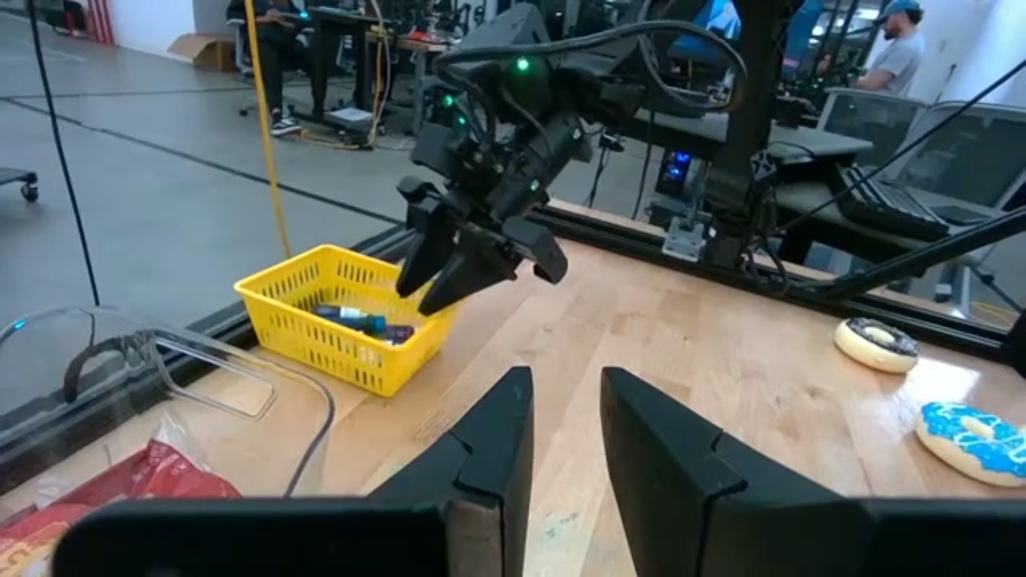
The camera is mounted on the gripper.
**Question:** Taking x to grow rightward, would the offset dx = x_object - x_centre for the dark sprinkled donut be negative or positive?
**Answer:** positive

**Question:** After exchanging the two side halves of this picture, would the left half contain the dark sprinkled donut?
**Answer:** yes

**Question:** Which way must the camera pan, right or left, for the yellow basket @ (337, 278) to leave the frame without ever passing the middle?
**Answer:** right

